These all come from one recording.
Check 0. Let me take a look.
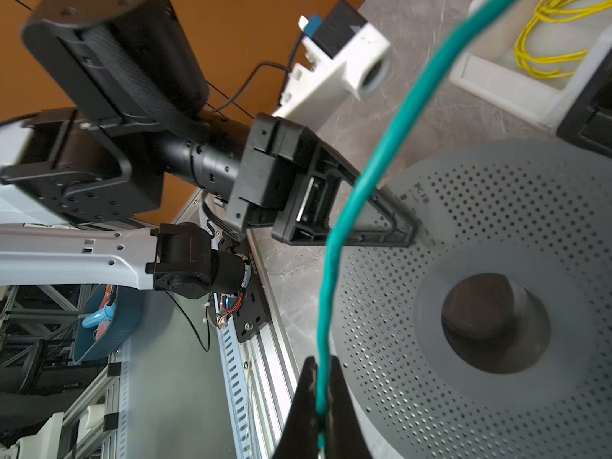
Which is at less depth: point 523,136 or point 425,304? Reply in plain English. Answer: Should be point 425,304.
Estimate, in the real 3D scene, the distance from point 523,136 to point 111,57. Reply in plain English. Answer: I get 33.0 cm.
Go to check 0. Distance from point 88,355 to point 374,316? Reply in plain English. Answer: Somewhere around 79.0 cm.
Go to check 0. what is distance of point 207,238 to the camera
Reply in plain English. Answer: I'd estimate 39.0 cm.
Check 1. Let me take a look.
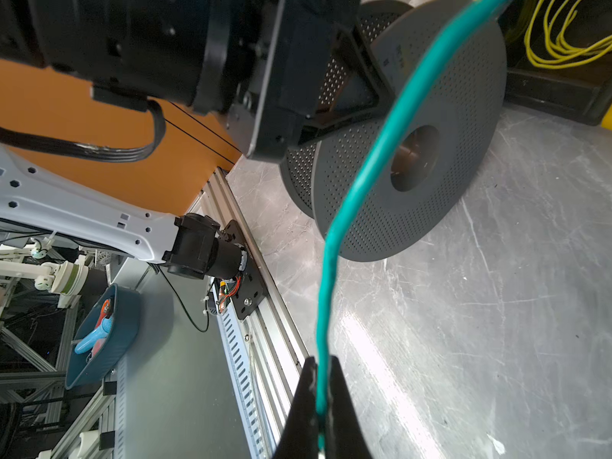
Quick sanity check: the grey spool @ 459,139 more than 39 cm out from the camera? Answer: no
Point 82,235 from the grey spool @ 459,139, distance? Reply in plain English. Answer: 40.6 cm or so.
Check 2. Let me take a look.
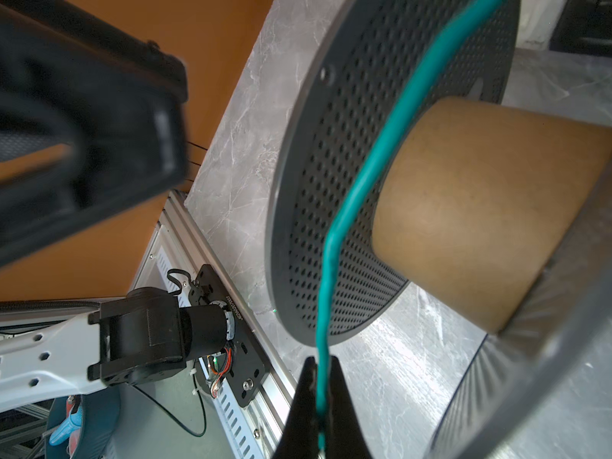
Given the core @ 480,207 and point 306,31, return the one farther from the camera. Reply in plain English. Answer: Point 306,31 is further.
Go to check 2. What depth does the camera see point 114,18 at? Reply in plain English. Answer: Roughly 37.6 cm from the viewpoint.
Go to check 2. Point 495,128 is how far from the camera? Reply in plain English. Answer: 8.5 cm.
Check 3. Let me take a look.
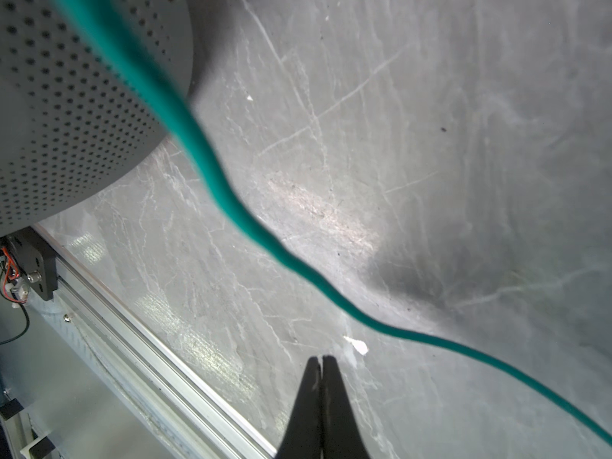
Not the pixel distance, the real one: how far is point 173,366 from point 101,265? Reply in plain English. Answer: About 10.4 cm.
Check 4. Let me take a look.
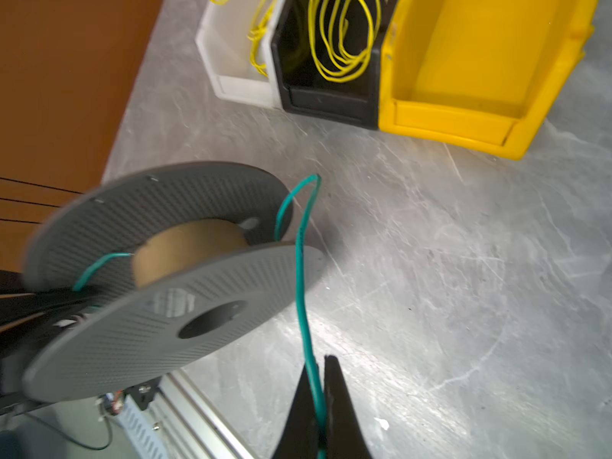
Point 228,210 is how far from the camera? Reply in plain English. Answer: Maybe 21.3 cm.
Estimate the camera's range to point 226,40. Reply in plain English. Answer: About 33.9 cm.
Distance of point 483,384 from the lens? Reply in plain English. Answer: Point 483,384 sits about 21.0 cm away.
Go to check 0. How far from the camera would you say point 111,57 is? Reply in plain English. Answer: Around 12.7 cm.
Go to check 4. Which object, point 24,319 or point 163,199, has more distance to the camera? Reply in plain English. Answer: Point 24,319 is the more distant one.
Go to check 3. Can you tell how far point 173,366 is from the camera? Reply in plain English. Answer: Looks like 23.5 cm.
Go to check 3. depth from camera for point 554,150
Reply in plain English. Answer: Close to 7.7 cm.
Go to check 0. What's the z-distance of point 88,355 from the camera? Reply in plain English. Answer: About 67.1 cm from the camera.
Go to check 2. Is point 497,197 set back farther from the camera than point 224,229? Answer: no
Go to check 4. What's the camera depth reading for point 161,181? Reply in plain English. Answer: 16.1 cm.
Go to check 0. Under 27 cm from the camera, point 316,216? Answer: yes
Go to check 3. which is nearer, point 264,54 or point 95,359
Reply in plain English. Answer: Point 264,54 is in front.
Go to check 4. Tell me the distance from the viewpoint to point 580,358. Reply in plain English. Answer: It's about 18.2 cm away.
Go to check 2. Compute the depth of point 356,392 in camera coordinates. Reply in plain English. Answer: The camera is 25.4 cm from point 356,392.
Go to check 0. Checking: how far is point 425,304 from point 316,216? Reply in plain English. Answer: Estimated: 8.7 cm.
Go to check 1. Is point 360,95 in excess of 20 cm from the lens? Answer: no
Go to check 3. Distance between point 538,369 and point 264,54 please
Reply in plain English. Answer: They're about 16.7 cm apart.
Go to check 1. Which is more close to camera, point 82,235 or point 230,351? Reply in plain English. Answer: It looks like point 82,235 is nearer.
